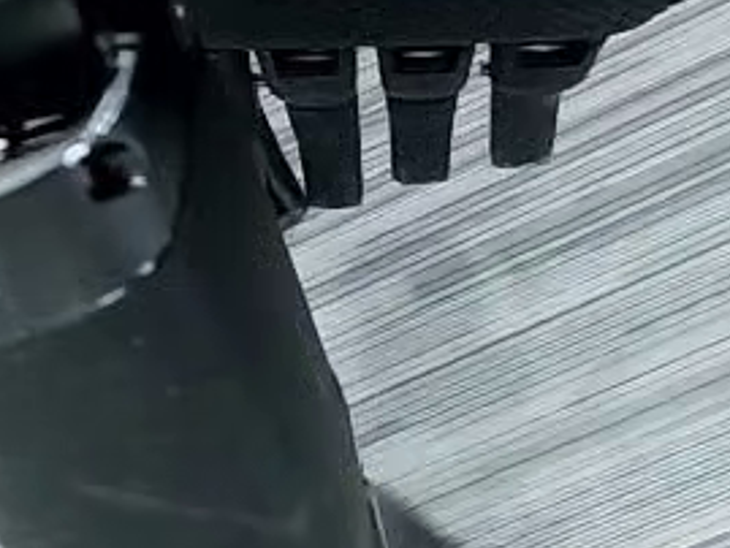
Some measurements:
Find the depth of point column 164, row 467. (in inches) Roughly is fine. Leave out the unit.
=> 3
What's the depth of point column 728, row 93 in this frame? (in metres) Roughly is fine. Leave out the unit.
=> 0.61
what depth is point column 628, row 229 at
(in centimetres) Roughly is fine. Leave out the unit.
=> 61
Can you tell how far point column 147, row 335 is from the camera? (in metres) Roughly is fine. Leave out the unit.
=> 0.06
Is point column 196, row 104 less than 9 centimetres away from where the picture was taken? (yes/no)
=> Yes
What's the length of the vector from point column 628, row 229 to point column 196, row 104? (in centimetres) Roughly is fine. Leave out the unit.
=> 58
